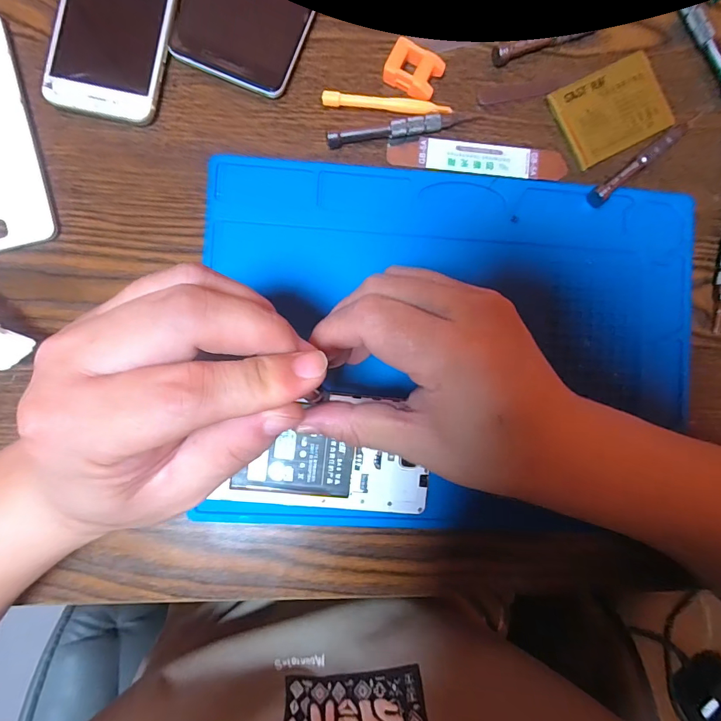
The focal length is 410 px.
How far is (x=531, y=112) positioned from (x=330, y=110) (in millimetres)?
136

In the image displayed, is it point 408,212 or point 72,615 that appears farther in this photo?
point 72,615

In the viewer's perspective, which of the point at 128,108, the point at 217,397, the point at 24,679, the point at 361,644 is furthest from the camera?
the point at 24,679

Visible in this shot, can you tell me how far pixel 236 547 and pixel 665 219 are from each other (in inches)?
14.02

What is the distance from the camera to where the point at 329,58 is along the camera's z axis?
266 mm

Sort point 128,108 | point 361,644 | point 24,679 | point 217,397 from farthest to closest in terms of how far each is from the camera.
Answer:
point 24,679 → point 361,644 → point 128,108 → point 217,397

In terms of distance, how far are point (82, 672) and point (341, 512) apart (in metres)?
0.418

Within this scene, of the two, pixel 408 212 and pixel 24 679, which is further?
pixel 24 679

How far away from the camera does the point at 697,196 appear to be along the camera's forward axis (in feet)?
0.945

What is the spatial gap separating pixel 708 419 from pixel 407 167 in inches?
10.62

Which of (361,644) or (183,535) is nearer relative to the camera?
(183,535)

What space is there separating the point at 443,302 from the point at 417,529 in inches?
6.34

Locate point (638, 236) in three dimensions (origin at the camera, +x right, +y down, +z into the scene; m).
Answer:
(0.188, -0.084, 0.275)

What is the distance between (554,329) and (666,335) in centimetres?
7.6

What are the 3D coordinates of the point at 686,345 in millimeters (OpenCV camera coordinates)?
(220, -10, 275)

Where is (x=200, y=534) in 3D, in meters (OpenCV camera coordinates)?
(-0.100, 0.109, 0.254)

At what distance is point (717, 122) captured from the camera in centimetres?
28.3

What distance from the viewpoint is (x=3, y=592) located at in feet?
0.621

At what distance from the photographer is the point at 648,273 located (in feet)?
0.895

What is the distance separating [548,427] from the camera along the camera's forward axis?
178 millimetres

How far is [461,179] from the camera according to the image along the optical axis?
26.8cm

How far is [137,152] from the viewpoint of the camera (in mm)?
257

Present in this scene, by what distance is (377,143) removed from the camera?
267 millimetres
